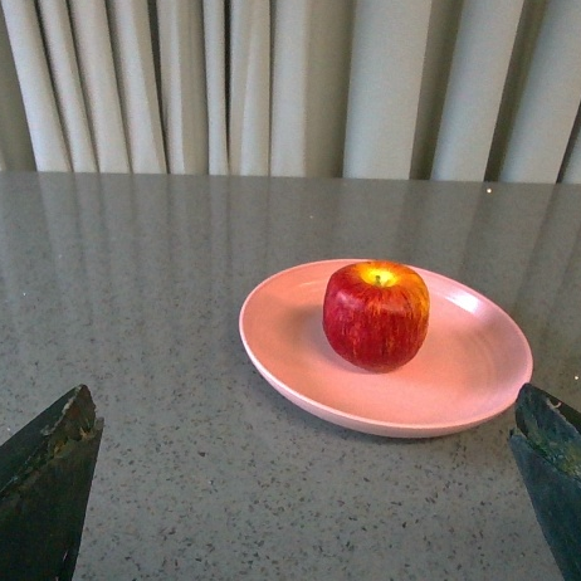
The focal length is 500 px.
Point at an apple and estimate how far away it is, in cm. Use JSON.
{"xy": [375, 313], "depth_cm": 30.2}
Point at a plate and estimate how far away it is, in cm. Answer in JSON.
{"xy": [465, 376], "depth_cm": 33.5}
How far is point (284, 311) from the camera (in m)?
0.393
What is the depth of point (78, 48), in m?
0.641
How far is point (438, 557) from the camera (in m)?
0.229
